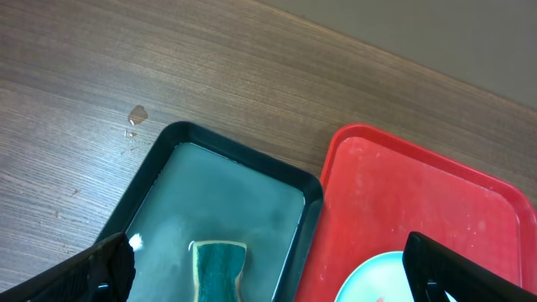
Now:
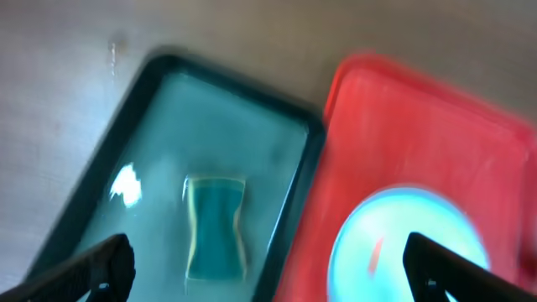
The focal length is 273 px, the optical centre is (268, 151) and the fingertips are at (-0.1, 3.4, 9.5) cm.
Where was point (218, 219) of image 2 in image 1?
[220, 285]
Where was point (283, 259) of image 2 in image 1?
out of view
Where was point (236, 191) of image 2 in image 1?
[238, 256]
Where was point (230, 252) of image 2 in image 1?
out of view
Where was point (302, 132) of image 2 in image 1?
[301, 198]
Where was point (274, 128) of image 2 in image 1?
[275, 194]
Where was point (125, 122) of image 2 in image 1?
[139, 188]
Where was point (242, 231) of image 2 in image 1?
[242, 297]
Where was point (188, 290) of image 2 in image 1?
out of view
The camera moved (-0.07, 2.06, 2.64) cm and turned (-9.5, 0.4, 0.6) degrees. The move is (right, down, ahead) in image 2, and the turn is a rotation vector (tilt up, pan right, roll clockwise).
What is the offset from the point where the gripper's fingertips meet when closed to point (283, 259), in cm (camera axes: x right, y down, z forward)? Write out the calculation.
Match in image 1: out of view, so can't triangulate
Depth ≈ 26.4 cm
Right of the camera = (x − centre x) × depth / focal length = (283 − 268) × 26.4 / 273 = 1.5 cm
Down from the camera = (y − centre y) × depth / focal length = (259 − 151) × 26.4 / 273 = 10.4 cm
From the fingertips = (right, down, depth) − fingertips = (1.5, 10.4, 26.4) − (-0.1, 3.4, 9.5) = (1.6, 7.0, 16.9) cm
Between the fingers? no
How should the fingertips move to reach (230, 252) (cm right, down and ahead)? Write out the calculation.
Match in image 1: out of view, so can't triangulate
Depth ≈ 26.5 cm
Right of the camera = (x − centre x) × depth / focal length = (230 − 268) × 26.5 / 273 = -3.7 cm
Down from the camera = (y − centre y) × depth / focal length = (252 − 151) × 26.5 / 273 = 9.8 cm
From the fingertips = (right, down, depth) − fingertips = (-3.7, 9.8, 26.5) − (-0.1, 3.4, 9.5) = (-3.6, 6.4, 17.0) cm
Between the fingers? no
